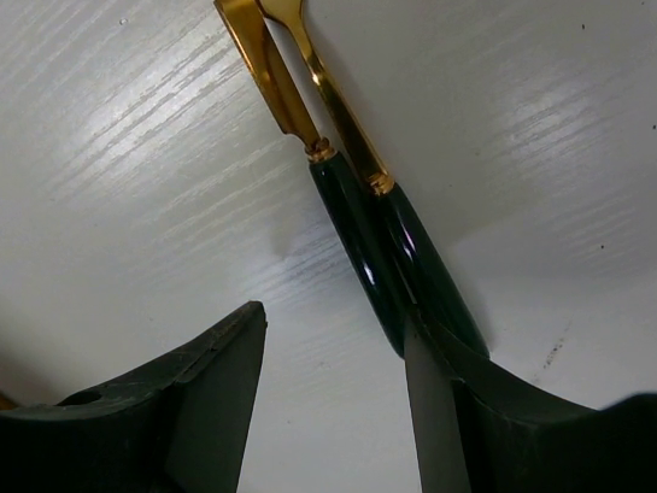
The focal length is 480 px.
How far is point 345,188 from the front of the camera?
138mm

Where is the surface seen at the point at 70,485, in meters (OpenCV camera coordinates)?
(-0.029, 0.027, 0.055)

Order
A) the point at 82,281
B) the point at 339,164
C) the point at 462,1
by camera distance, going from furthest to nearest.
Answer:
the point at 82,281 → the point at 339,164 → the point at 462,1

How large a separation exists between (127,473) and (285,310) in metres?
0.113

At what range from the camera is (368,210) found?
0.142 metres

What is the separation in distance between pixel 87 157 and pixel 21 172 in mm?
24

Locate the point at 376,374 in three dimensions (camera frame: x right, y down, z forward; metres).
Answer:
(0.019, 0.051, 0.189)

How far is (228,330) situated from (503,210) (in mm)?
91

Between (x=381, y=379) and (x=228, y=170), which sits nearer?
(x=228, y=170)

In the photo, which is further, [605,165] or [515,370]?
[515,370]

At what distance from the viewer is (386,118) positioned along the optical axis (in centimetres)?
13.4

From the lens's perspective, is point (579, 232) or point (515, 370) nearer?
point (579, 232)

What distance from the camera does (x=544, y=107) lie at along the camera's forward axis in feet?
0.421

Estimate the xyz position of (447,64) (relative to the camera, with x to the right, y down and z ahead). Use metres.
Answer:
(0.032, -0.048, 0.125)

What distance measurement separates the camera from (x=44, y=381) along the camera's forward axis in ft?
0.673

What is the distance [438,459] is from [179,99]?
4.47 inches

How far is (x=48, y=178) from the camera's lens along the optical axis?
0.152 meters

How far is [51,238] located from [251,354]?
0.088m

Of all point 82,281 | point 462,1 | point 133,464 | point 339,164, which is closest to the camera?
point 133,464

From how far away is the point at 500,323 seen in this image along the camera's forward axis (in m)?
0.171

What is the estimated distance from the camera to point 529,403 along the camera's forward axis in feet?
0.227

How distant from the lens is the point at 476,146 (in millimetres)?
136

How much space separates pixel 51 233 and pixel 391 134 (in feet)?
0.388
